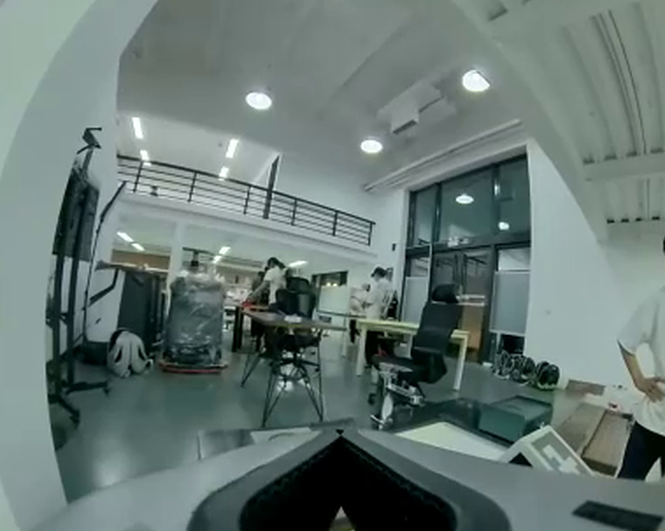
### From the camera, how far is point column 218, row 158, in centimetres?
680.6

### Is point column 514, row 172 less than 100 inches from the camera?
No.

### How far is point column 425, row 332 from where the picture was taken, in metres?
2.204

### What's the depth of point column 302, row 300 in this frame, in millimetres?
2891

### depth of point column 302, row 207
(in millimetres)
6482

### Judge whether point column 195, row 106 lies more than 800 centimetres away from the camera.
No.

